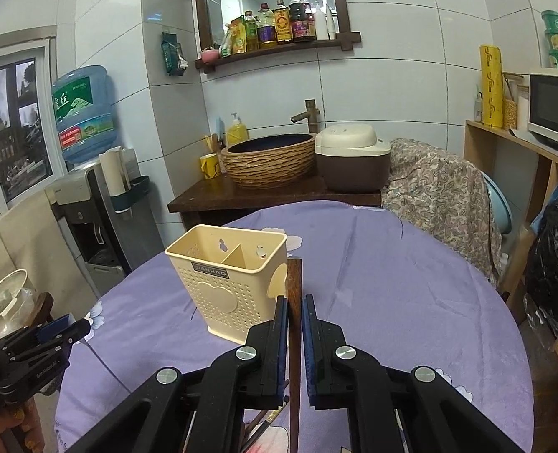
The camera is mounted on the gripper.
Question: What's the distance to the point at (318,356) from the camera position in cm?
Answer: It's about 7.1 centimeters away.

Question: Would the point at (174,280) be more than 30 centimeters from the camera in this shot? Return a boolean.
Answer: True

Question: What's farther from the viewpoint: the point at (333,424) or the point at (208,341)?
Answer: That would be the point at (208,341).

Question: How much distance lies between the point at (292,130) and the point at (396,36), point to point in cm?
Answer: 67.8 centimeters

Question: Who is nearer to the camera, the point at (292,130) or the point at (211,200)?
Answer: The point at (211,200) is closest.

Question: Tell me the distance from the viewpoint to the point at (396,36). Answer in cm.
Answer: I'd estimate 81.2 centimeters.

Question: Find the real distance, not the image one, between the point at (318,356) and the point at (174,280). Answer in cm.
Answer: approx 48.1 centimeters

